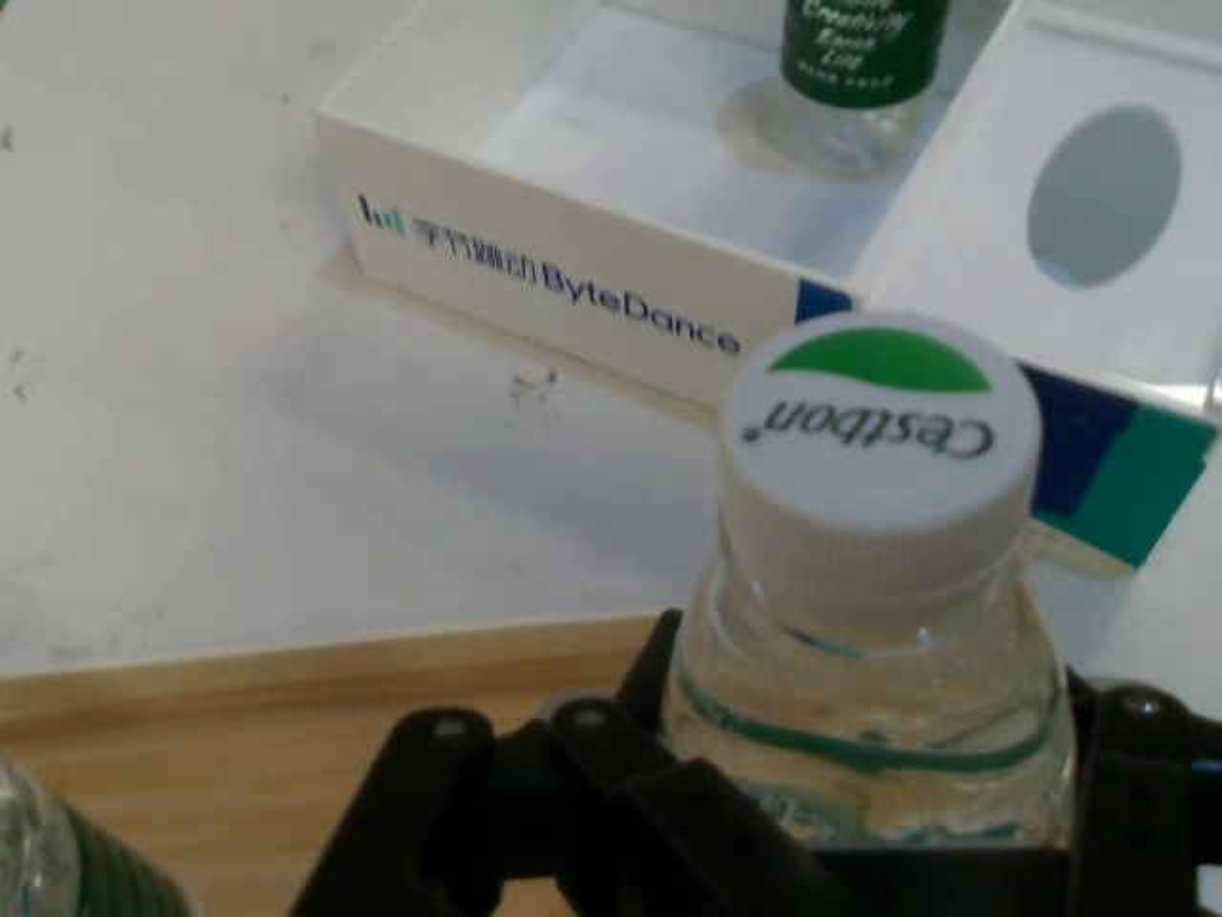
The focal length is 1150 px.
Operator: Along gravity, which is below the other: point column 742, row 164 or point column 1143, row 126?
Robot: point column 742, row 164
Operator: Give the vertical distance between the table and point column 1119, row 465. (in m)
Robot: 0.046 metres
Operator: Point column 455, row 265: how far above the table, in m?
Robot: 0.028 metres
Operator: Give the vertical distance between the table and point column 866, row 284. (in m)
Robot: 0.077 metres
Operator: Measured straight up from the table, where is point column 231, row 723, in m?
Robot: 0.000 metres
